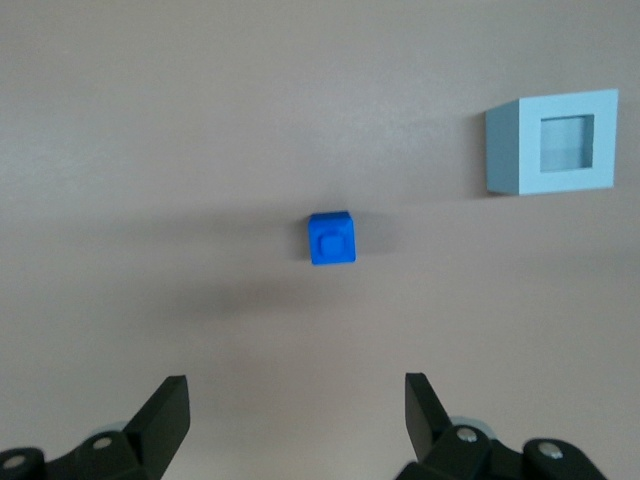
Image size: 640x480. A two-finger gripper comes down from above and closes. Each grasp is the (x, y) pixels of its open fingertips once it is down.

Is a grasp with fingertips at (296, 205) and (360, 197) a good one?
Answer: No

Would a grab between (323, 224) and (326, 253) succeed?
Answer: No

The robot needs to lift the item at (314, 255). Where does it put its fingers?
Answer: [[300, 241], [363, 235]]

